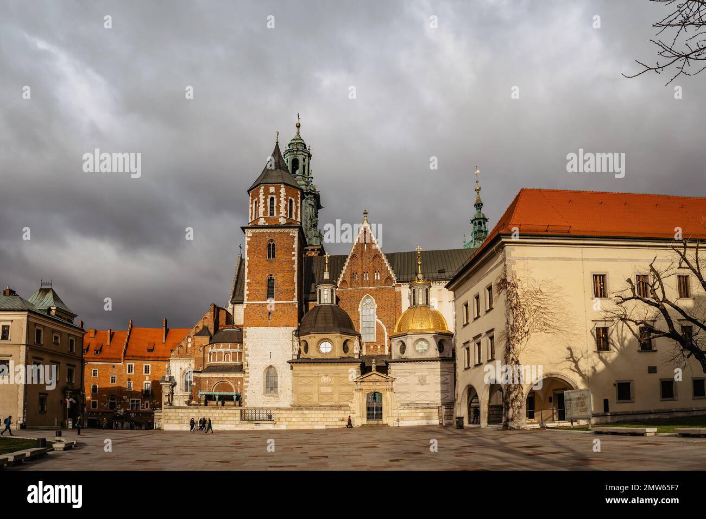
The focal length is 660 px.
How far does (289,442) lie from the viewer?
3050cm

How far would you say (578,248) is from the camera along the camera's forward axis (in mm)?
34500

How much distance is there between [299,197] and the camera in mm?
67188

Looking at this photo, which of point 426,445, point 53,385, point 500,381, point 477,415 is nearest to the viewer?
point 426,445

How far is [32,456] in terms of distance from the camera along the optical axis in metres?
20.7

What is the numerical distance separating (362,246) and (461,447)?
4844 cm

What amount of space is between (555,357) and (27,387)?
131 feet

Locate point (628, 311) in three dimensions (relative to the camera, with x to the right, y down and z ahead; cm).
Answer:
(1420, 268, 3431)

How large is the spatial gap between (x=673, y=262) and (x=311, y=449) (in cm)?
2266

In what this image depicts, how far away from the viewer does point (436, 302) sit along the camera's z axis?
69.5 m

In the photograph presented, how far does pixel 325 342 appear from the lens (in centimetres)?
5875

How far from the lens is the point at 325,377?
57.1m

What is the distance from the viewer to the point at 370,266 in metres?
70.2

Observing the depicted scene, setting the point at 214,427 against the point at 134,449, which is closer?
the point at 134,449

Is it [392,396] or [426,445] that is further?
[392,396]

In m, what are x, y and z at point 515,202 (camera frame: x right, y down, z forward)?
(9.27, -3.23, 37.88)

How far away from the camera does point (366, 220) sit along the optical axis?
71375 millimetres

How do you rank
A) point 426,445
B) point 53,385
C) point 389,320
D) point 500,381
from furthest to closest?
point 389,320
point 53,385
point 500,381
point 426,445

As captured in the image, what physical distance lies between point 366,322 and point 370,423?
17.8 metres

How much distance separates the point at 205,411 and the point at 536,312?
26.7 m

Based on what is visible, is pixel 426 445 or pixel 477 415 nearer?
pixel 426 445

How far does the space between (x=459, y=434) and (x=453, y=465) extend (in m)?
16.4

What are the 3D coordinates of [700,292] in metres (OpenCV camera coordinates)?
(18.74, 1.80, 35.81)
